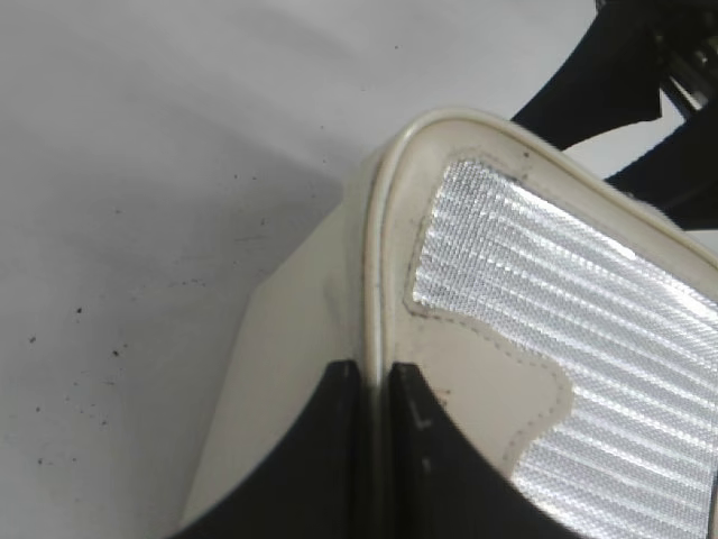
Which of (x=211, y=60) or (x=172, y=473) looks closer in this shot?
(x=172, y=473)

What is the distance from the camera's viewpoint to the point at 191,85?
0.977 feet

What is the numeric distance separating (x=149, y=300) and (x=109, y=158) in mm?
74

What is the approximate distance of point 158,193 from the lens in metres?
0.277

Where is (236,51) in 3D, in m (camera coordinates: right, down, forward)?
(-0.069, -0.112, 0.311)

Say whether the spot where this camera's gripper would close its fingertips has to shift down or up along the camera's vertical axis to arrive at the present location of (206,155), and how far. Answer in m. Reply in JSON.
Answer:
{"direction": "up", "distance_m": 0.082}

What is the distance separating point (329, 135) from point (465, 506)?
268 mm

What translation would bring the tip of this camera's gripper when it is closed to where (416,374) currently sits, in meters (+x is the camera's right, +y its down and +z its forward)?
(0.009, -0.007, -0.011)

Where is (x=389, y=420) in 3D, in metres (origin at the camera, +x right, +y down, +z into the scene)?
(0.006, 0.032, 0.104)

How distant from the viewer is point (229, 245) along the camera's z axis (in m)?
0.281

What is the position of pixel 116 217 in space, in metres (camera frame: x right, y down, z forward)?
(-0.117, -0.016, 0.268)

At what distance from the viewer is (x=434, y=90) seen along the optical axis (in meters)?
0.350

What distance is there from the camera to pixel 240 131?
0.300 m

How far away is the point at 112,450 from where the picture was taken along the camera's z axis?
241mm

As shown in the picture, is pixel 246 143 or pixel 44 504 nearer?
pixel 44 504

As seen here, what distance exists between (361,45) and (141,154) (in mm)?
148

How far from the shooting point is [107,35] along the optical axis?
0.290 meters

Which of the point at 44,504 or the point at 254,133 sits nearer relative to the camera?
the point at 44,504

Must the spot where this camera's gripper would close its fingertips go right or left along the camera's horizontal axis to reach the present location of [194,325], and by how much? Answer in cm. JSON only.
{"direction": "left", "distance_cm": 8.1}

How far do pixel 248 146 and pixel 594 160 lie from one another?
0.788 feet

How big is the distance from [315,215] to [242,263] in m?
0.048

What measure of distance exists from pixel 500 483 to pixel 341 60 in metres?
0.298

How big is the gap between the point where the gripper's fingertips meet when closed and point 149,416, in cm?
16.6

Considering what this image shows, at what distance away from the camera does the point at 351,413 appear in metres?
0.096

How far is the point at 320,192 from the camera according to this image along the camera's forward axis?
305mm
